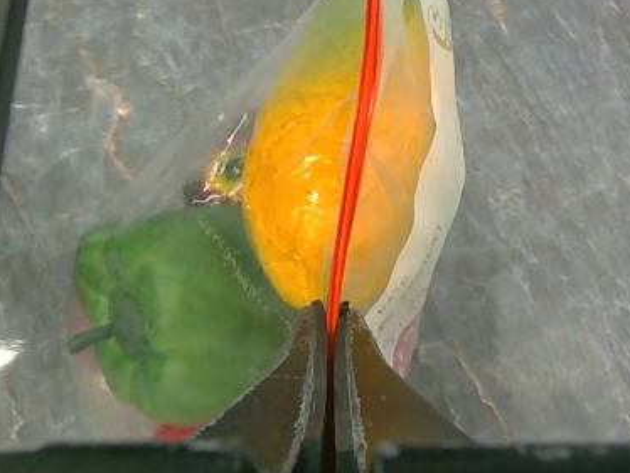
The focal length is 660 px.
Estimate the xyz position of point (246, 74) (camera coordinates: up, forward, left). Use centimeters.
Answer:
(10.3, 42.3, 4.3)

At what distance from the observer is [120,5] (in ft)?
1.432

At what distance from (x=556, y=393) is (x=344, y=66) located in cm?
28.6

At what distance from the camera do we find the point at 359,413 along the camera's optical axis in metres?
0.088

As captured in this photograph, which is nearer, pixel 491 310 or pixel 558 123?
pixel 491 310

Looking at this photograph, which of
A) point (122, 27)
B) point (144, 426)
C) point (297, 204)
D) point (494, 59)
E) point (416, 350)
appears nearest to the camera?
point (297, 204)

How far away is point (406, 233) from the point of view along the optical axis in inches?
6.33

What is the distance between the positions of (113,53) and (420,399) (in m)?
0.385

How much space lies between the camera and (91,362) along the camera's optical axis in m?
0.351

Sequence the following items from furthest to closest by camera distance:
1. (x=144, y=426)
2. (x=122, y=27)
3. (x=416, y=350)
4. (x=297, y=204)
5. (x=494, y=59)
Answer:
(x=494, y=59) > (x=122, y=27) > (x=416, y=350) > (x=144, y=426) > (x=297, y=204)

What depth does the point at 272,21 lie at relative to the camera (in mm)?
450

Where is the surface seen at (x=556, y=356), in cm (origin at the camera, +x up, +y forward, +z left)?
(-7.2, 39.1, -14.6)

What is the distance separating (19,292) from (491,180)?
11.46 inches

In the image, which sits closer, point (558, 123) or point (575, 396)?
point (575, 396)

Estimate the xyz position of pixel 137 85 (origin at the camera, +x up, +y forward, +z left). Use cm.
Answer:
(9.5, 41.7, 11.1)

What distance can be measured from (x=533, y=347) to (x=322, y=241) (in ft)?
0.914

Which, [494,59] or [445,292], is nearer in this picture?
[445,292]

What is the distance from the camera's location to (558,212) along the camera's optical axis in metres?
0.427

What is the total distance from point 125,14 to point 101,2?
0.017m

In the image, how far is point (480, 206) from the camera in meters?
0.420

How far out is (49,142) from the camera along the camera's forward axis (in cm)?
39.4

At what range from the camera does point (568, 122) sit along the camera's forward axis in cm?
45.6
